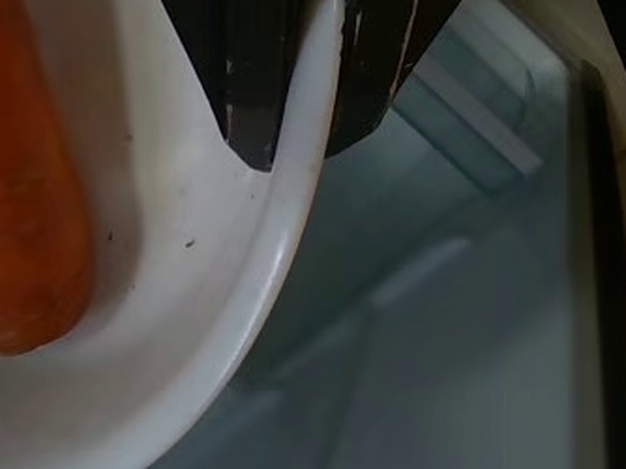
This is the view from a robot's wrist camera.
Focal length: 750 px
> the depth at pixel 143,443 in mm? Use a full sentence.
The scene depth at pixel 143,443 is 91 mm.
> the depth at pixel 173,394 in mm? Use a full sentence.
The scene depth at pixel 173,394 is 88 mm.
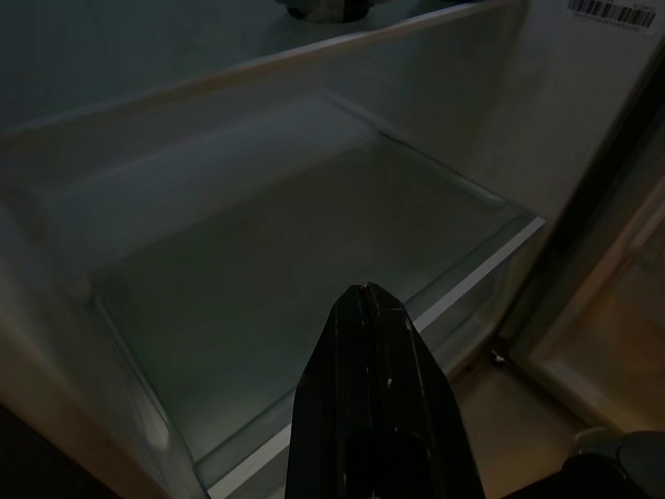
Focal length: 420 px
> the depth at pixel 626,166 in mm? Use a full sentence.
The scene depth at pixel 626,166 is 397 mm.
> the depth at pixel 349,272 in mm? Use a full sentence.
The scene depth at pixel 349,272 is 422 mm.
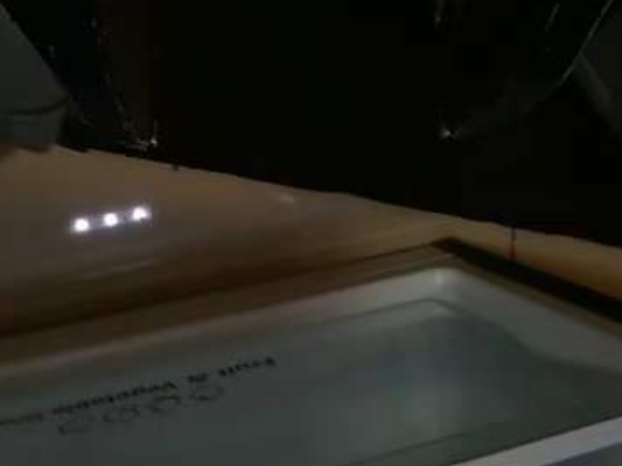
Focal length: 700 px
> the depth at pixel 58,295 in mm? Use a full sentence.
The scene depth at pixel 58,295 is 502 mm.
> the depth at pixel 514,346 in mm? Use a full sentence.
The scene depth at pixel 514,346 is 418 mm.
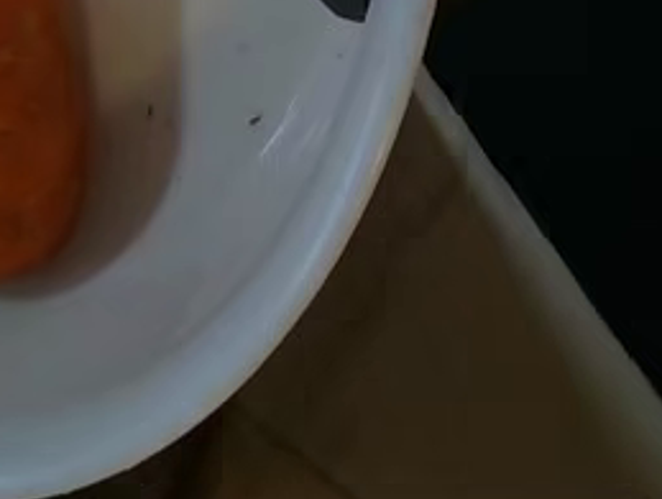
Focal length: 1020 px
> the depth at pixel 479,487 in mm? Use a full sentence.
The scene depth at pixel 479,487 is 851 mm.
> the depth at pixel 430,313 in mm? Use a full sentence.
The scene depth at pixel 430,313 is 819 mm.
